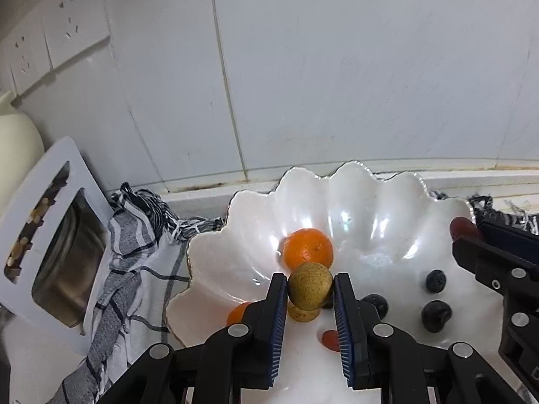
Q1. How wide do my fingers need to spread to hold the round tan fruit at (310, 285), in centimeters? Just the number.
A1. 1.9

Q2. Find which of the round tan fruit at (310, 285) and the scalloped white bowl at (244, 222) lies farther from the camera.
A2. scalloped white bowl

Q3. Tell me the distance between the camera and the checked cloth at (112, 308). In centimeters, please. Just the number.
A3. 20.1

